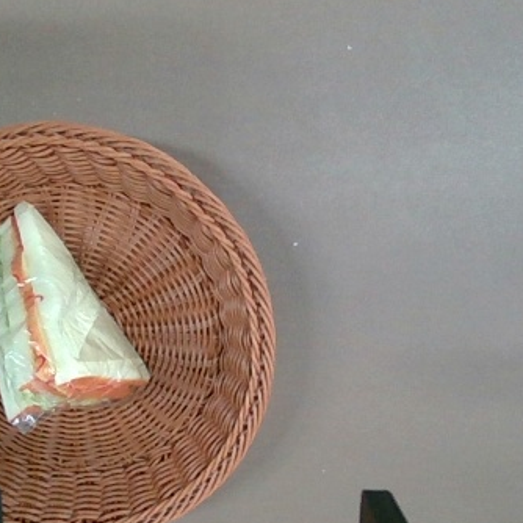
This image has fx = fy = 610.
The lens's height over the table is 44.7 centimeters.
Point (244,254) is 5.8 centimeters above the table.
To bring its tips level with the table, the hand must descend 29.6 centimeters.
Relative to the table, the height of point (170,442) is 1.7 centimeters.
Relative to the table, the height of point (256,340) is 5.8 centimeters.
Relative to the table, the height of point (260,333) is 5.7 centimeters.
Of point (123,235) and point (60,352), point (60,352) is higher.
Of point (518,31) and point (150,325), point (518,31) is lower.
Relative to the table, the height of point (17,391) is 12.8 centimeters.
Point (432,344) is 0.0 centimeters above the table.
